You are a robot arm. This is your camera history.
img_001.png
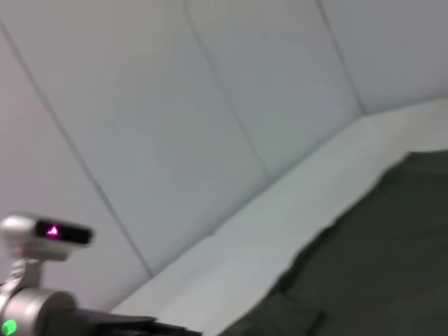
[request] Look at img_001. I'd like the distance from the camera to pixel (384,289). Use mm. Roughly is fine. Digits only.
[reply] 491
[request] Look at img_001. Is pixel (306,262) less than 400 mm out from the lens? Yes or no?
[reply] No
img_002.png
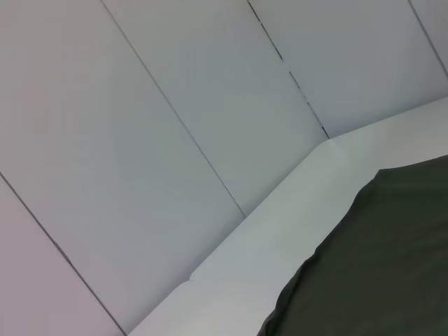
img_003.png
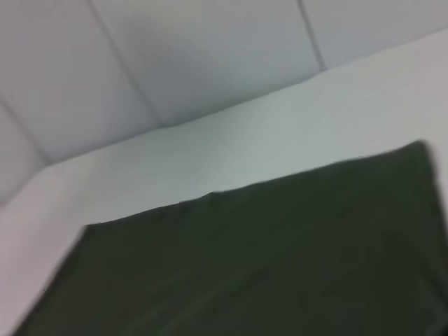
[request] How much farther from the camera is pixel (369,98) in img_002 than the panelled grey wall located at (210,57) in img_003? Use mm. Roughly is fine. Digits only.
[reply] 210
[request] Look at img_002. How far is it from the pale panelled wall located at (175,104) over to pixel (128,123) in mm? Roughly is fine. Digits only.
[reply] 128
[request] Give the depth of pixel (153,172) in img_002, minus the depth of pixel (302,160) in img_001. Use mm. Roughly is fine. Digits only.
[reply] -229
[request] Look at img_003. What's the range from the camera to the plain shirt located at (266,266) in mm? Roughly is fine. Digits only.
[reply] 432
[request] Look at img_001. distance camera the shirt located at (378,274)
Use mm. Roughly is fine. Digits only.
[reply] 524
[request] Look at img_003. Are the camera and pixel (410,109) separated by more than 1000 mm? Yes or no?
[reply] No
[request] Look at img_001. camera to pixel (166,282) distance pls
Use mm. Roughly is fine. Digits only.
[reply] 871
